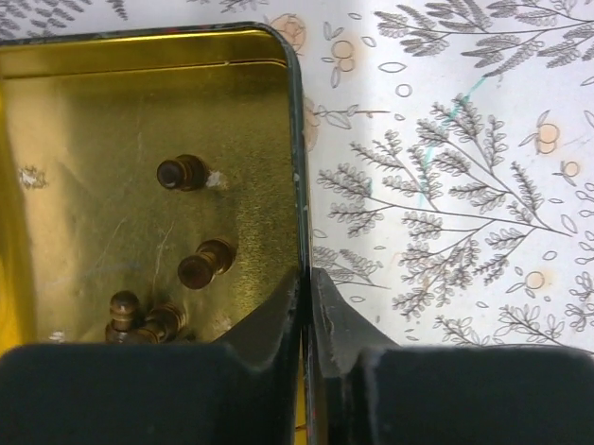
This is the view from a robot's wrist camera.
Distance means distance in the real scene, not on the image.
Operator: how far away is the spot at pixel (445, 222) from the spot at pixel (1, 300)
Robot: 21.2 cm
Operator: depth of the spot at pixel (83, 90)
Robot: 17.9 cm
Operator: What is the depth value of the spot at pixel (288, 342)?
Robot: 8.3 cm
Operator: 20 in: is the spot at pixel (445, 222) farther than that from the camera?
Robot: no
